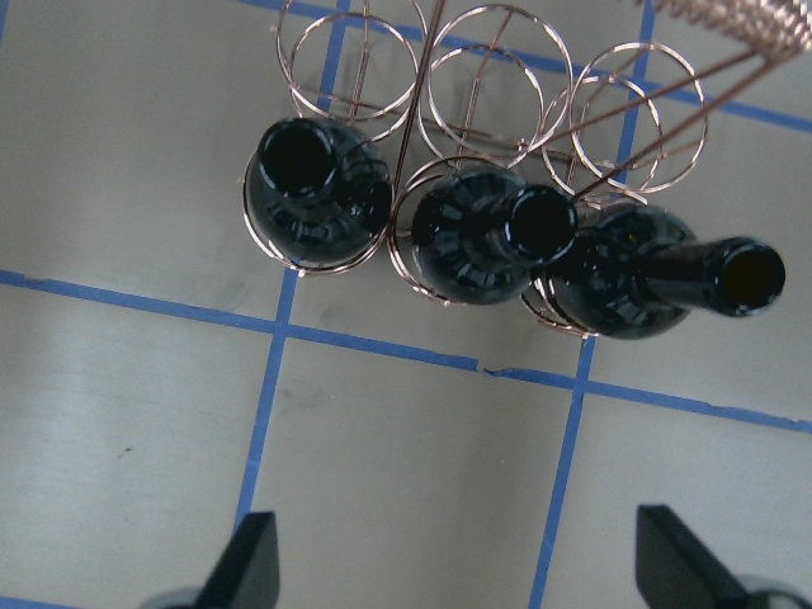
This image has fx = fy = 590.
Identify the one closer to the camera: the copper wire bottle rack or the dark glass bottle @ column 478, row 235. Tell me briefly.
The dark glass bottle is closest.
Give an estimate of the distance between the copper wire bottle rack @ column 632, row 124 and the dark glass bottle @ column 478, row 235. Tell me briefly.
I get 10.8 inches.
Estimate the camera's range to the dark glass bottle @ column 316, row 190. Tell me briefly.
Roughly 7.6 inches.
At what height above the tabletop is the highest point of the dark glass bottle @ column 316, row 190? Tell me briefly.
Its top is 10.0 inches up.
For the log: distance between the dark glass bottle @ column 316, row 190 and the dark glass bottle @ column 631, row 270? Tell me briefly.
Somewhere around 6.4 inches.
